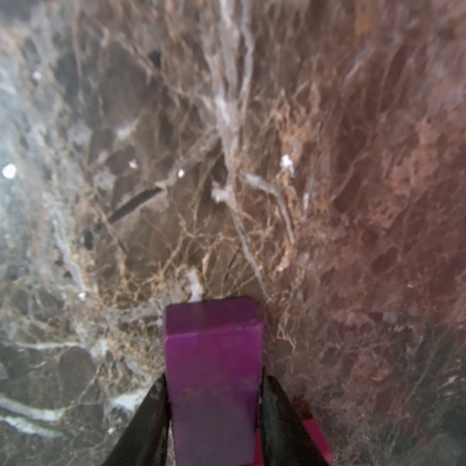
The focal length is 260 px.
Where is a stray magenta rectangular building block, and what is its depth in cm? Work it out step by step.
Position in the image: (212, 331)
Endpoints: (166, 381), (260, 381)
Apparent span = 260 - 166 = 94 px
Physical span: about 2.9 cm
Distance = focal length * physical span / apparent span = 260 * 2.9 / 94 = 8.0 cm
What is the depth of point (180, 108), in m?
0.07
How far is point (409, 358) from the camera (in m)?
0.11
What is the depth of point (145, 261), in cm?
7.8
